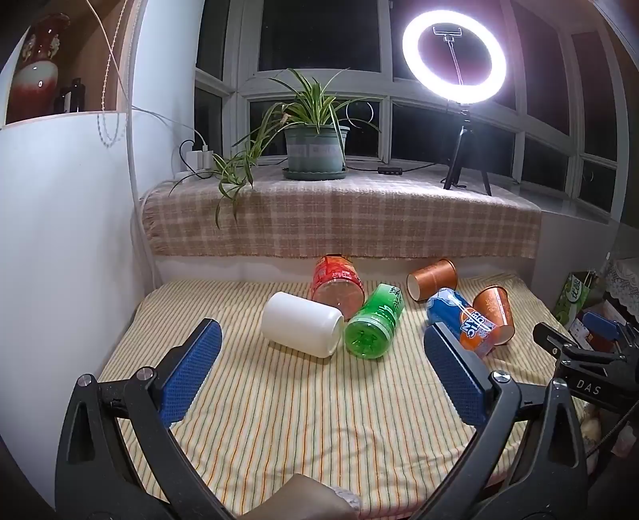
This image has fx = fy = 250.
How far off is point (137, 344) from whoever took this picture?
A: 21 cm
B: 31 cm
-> B
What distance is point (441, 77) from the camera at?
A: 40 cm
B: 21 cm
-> A
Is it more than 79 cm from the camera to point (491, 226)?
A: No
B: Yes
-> A
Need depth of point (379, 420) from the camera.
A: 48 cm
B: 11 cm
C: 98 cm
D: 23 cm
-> D
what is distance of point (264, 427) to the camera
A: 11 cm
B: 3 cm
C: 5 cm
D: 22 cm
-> D
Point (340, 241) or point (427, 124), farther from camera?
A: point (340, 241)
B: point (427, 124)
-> B
